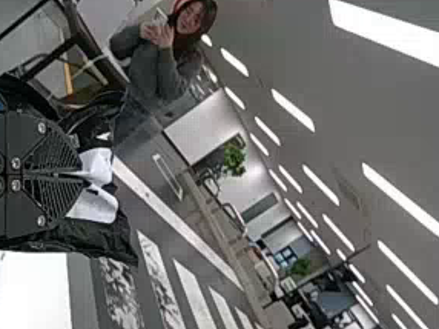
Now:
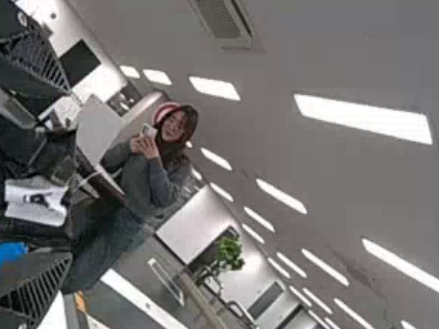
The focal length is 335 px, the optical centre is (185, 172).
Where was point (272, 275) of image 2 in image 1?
[270, 186]
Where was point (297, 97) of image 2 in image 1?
[331, 2]
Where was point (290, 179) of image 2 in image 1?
[306, 93]
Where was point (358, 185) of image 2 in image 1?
[372, 108]
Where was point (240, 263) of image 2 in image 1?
[241, 171]
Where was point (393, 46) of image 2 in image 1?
out of view
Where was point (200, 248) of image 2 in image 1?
[205, 151]
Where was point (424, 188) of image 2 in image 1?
[437, 120]
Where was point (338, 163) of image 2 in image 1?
[357, 83]
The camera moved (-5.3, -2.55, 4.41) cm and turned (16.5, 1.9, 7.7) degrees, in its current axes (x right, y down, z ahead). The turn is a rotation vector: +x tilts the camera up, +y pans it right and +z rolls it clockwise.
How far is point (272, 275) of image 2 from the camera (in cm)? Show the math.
Match in image 1: (270, 186)
Lens distortion: small
With the camera's turn undone = (270, 186) rotated by (-16.5, -1.9, -7.7) degrees = (270, 274)
Shift in x = 270 - 272 = -2 px, too small to triangulate
Estimated depth ≈ 834.9 cm
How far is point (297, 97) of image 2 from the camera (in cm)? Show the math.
Match in image 1: (331, 2)
Lens distortion: small
With the camera's turn undone = (331, 2) rotated by (-16.5, -1.9, -7.7) degrees = (289, 97)
Shift in x = 289 - 297 = -8 px, too small to triangulate
Estimated depth ≈ 312.4 cm
